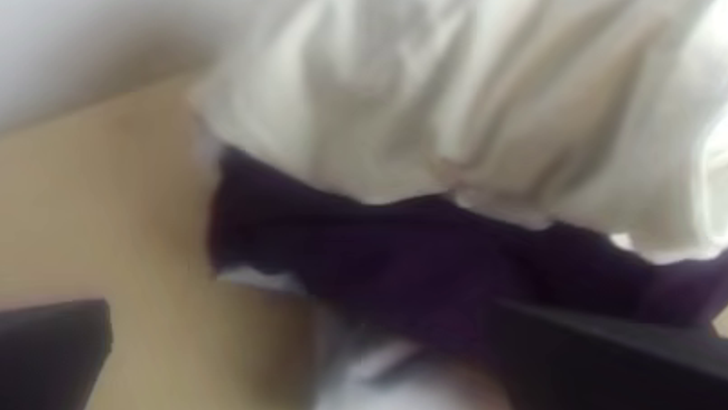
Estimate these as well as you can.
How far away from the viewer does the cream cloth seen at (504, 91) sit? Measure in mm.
193 mm.

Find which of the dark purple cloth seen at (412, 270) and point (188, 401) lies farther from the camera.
Point (188, 401).

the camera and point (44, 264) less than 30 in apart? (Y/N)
Y.

